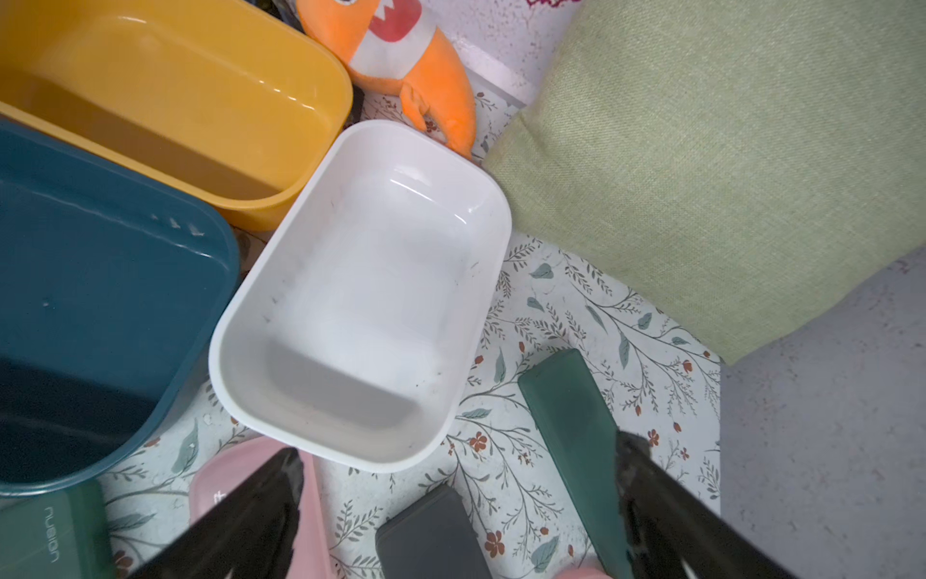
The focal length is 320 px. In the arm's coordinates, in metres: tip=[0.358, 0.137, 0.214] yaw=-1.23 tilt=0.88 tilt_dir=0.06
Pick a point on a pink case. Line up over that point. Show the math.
Pink case: pixel (223, 473)
Spot straight below the gripper: (385, 434)
Gap right in the image ≈ -0.107 m
Gap up in the image ≈ -0.021 m
Image right, in the arm's axes = (cos(yaw), sin(yaw)) = (cos(-1.23), sin(-1.23)) = (0.334, -0.942)
Image up, in the arm's axes = (-sin(yaw), cos(yaw)) = (0.942, 0.334)
Move = gap right * image right + gap up * image up = -0.107 * (0.334, -0.942) + (-0.021) * (0.942, 0.334) = (-0.056, 0.094) m
Goal = tip + move = (0.358, 0.137) + (-0.056, 0.094) = (0.302, 0.231) m
Length of the move = sqrt((-0.056)^2 + 0.094^2) = 0.109 m
Lined up before the move (within 0.02 m)? 0.109 >= 0.02, so no
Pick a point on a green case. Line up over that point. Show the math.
Green case: pixel (574, 419)
Spot straight below the gripper: (385, 434)
Gap right in the image ≈ 0.178 m
Gap up in the image ≈ 0.013 m
Image right, in the arm's axes = (cos(yaw), sin(yaw)) = (cos(-1.23), sin(-1.23)) = (0.334, -0.942)
Image up, in the arm's axes = (-sin(yaw), cos(yaw)) = (0.942, 0.334)
Move = gap right * image right + gap up * image up = 0.178 * (0.334, -0.942) + 0.013 * (0.942, 0.334) = (0.072, -0.163) m
Goal = tip + move = (0.358, 0.137) + (0.072, -0.163) = (0.430, -0.026) m
Length of the move = sqrt(0.072^2 + (-0.163)^2) = 0.178 m
Lined up before the move (within 0.02 m)? 0.178 >= 0.02, so no
